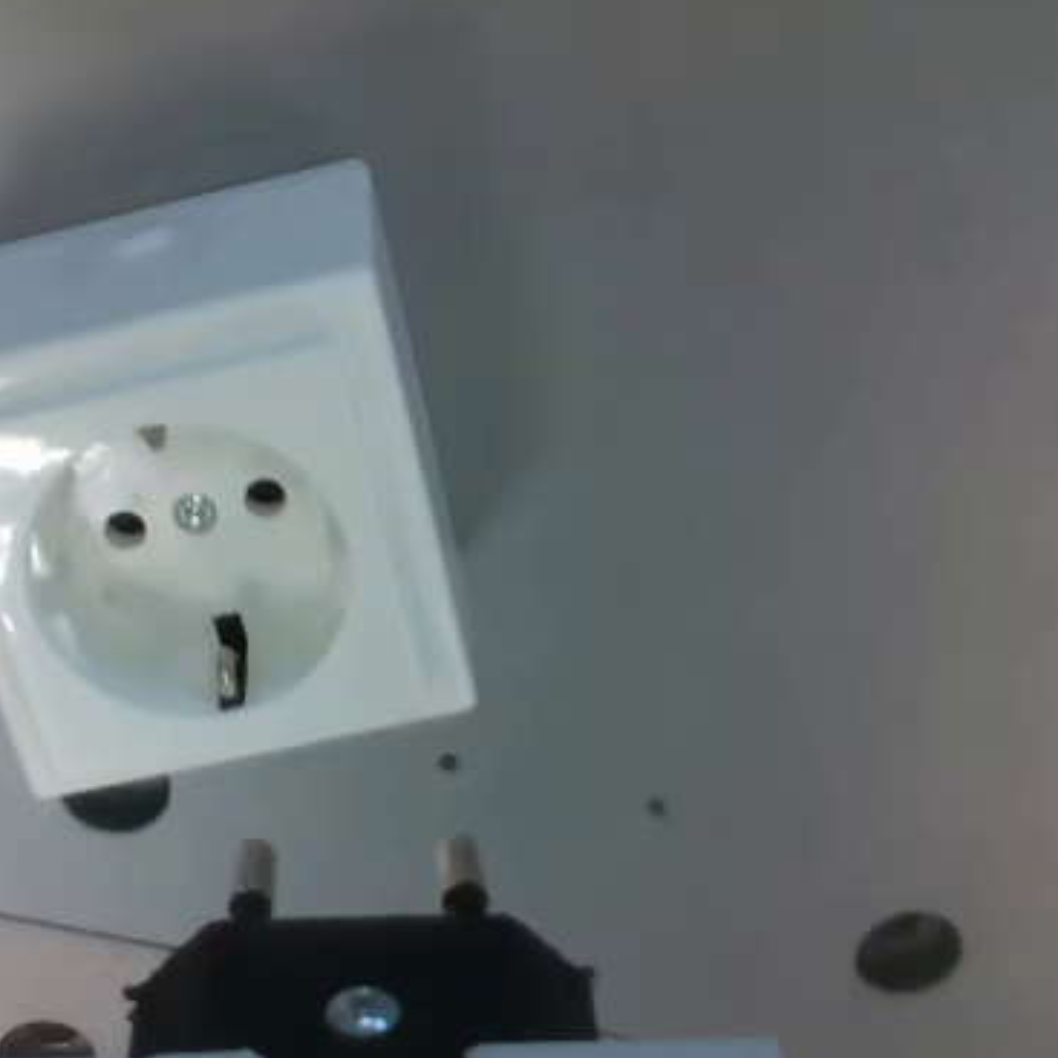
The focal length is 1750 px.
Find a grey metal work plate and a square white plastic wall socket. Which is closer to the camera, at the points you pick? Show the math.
Grey metal work plate: at (814, 234), depth ≈ 24.2 cm
Square white plastic wall socket: at (159, 413), depth ≈ 20.1 cm
Depths: 20.1 < 24.2
Closer: square white plastic wall socket
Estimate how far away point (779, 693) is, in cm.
27.9
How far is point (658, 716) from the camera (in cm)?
28.1
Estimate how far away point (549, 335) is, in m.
0.25
